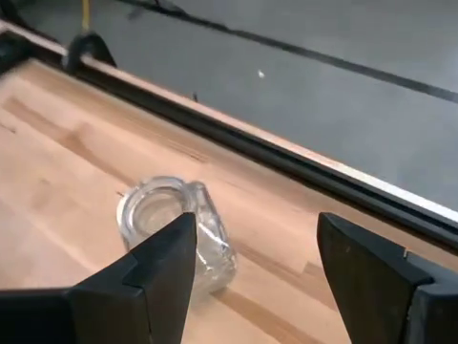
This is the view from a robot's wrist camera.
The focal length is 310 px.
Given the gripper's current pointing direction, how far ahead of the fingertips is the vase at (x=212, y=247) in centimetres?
7.3 cm
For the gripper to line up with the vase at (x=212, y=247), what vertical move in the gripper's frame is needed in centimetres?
down 5.8 cm
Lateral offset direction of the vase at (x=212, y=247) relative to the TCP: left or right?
left
